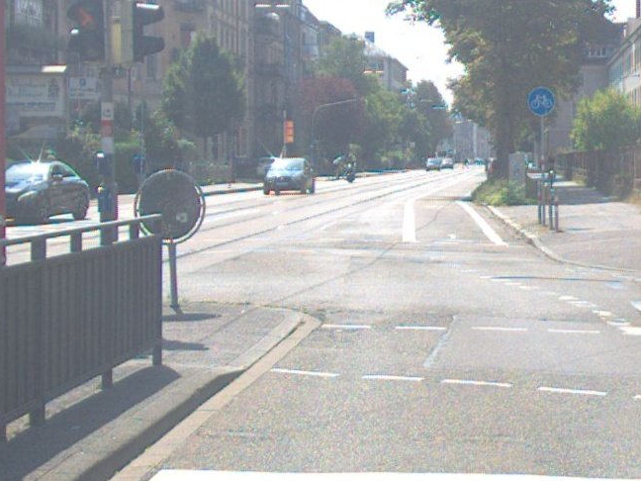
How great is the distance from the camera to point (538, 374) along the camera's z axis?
38.2 ft

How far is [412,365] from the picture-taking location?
12219 millimetres

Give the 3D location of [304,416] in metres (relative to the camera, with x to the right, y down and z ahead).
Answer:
(-0.09, 1.00, 9.75)

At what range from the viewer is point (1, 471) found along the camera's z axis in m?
7.52

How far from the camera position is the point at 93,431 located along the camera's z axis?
8.60 metres

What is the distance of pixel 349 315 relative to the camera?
15433 millimetres

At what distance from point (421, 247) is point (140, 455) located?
19.2m

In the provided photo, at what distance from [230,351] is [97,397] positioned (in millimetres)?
3057

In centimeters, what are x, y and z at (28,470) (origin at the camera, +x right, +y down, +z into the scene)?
(-131, 99, 760)

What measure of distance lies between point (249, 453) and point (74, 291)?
58.0 inches

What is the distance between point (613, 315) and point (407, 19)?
5441 centimetres

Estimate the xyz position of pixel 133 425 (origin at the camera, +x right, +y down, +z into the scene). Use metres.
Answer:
(-0.99, 0.93, 8.86)

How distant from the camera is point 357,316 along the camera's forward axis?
50.9 ft

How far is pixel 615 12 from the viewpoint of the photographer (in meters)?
65.8

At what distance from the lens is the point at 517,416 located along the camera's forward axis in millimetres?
9819

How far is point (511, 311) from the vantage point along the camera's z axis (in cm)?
1614

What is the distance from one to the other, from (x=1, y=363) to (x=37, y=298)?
70 centimetres
